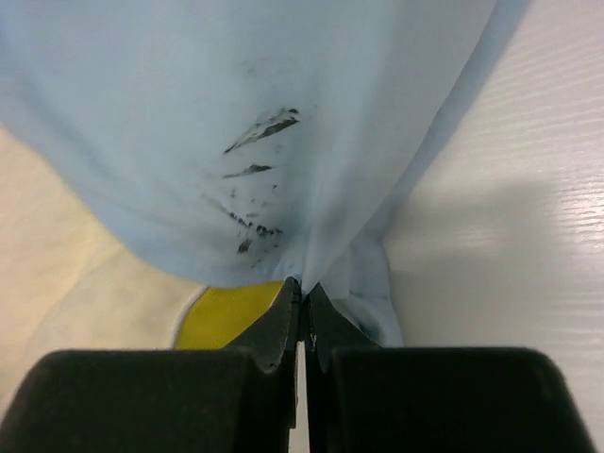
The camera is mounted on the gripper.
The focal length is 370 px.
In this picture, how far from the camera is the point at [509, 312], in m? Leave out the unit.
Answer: 0.164
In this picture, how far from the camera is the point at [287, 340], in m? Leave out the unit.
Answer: 0.086
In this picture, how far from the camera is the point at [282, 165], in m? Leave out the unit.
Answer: 0.186
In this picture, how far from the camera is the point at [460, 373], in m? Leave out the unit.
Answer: 0.033
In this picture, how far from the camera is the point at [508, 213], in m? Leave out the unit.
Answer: 0.164
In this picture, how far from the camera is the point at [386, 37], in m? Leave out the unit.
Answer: 0.164
